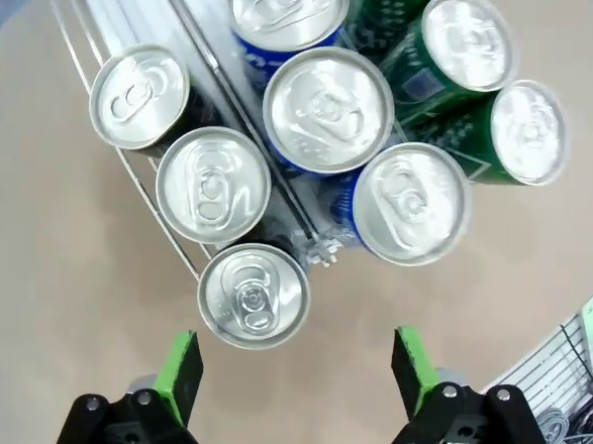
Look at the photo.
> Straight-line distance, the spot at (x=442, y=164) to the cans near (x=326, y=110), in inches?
Taking depth into account, the spot at (x=442, y=164) and the cans near (x=326, y=110) are 2.1 inches apart.
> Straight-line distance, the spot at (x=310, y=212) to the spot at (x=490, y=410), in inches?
Taking depth into account, the spot at (x=310, y=212) and the spot at (x=490, y=410) are 8.3 inches apart.
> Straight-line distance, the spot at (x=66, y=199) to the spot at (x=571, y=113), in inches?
Taking depth into account, the spot at (x=66, y=199) and the spot at (x=571, y=113) are 19.7 inches apart.
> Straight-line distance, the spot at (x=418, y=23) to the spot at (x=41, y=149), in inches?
Taking depth into account, the spot at (x=418, y=23) and the spot at (x=41, y=149) are 12.4 inches apart.
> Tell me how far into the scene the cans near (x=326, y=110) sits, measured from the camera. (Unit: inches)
The z-distance from the camera to the cans near (x=326, y=110) is 5.5 inches.
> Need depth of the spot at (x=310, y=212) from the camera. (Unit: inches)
The distance from the camera to the spot at (x=310, y=212) comes out to 11.0 inches.
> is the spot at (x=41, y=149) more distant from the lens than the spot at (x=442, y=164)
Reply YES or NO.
YES
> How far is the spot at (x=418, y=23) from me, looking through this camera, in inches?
From where the picture was taken, the spot at (x=418, y=23) is about 5.6 inches away.
